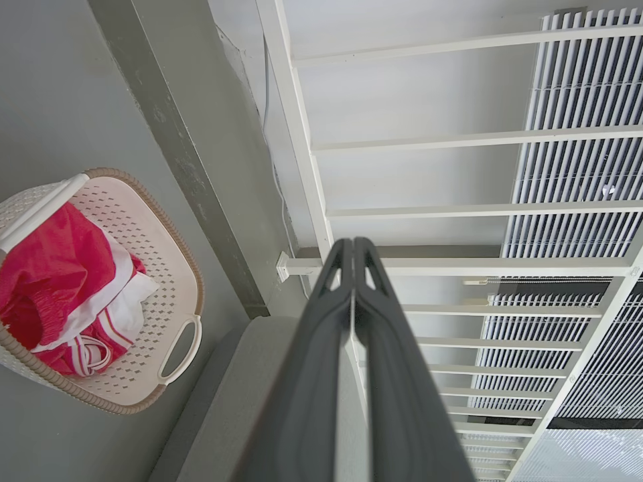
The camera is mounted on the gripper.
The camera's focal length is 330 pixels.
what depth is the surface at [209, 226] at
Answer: around 78.8 cm
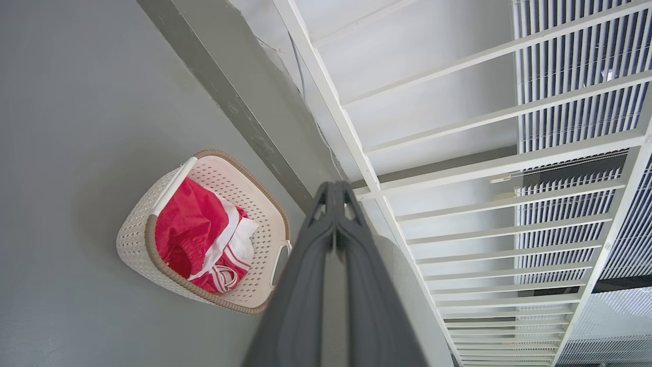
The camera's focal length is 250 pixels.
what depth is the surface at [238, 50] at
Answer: around 68.3 cm
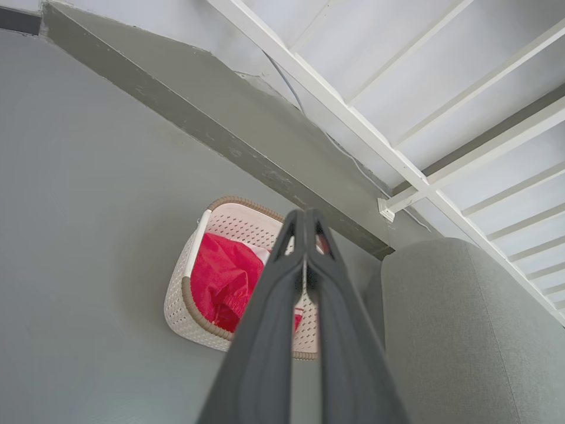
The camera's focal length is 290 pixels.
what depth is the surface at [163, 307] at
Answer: around 47.2 cm
